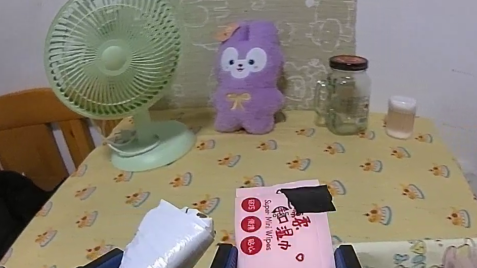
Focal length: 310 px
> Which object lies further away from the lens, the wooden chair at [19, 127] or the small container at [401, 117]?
I think the wooden chair.
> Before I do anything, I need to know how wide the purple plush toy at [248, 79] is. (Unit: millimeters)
roughly 123 mm
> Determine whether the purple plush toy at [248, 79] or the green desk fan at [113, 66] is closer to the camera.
The green desk fan is nearer.
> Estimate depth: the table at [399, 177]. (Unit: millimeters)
Its depth is about 459 mm.
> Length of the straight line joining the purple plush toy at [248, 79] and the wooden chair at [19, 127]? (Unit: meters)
Around 0.796 m, point to point.
